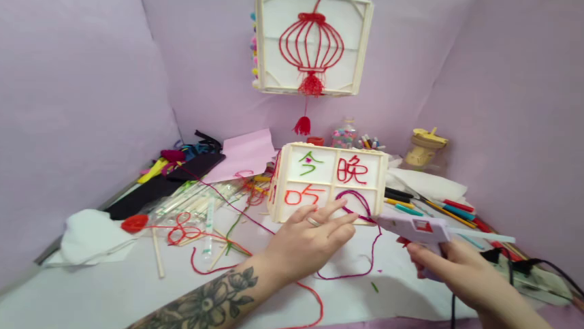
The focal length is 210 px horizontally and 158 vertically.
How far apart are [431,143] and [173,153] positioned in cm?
70.7

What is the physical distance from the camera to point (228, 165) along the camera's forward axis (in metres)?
0.585

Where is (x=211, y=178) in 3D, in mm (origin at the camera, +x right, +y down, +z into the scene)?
(-185, 44, 518)

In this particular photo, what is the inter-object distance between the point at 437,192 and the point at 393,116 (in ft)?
1.249

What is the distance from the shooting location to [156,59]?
1.899ft

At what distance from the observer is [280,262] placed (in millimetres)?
251

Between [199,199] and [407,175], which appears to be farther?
[407,175]

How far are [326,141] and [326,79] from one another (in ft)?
1.104

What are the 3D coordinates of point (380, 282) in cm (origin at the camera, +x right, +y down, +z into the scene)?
(13.4, 23.8, 31.4)

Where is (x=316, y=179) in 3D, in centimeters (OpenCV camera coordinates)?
(3.6, 2.8, 30.8)

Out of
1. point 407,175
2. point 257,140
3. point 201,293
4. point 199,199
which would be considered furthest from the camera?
point 257,140

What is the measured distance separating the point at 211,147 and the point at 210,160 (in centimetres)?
11.1

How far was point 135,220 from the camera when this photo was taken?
0.402m

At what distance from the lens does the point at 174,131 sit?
710mm

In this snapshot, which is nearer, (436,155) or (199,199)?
(199,199)

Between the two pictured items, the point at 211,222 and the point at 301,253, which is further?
the point at 211,222

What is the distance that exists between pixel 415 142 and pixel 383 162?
305mm

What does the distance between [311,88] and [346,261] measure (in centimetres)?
41.2

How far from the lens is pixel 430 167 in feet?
1.860

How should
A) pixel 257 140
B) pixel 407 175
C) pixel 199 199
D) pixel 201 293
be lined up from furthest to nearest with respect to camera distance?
pixel 257 140
pixel 407 175
pixel 199 199
pixel 201 293

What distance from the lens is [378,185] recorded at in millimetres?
319

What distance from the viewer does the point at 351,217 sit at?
298 millimetres

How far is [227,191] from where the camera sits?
0.498m
